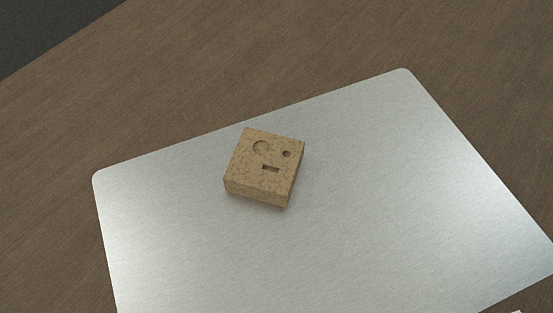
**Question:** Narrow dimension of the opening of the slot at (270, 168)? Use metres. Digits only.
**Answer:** 0.006

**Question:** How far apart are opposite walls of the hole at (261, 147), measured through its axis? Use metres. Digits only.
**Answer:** 0.019

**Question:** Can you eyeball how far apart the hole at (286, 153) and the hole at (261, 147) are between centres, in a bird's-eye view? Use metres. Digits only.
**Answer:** 0.028

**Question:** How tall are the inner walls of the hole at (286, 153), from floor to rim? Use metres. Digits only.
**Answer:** 0.004

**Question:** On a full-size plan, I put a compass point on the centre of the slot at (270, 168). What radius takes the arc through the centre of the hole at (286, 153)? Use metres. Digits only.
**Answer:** 0.025

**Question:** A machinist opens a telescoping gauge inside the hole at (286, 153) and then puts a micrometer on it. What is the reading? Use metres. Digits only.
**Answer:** 0.009

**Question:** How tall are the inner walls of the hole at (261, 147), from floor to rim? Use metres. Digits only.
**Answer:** 0.003

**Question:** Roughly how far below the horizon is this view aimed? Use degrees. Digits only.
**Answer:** 59

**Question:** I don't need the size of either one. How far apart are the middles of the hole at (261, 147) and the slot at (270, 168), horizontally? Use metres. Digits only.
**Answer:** 0.028

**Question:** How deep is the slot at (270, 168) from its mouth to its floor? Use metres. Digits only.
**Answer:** 0.006

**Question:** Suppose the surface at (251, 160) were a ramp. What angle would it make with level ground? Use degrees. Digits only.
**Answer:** 0

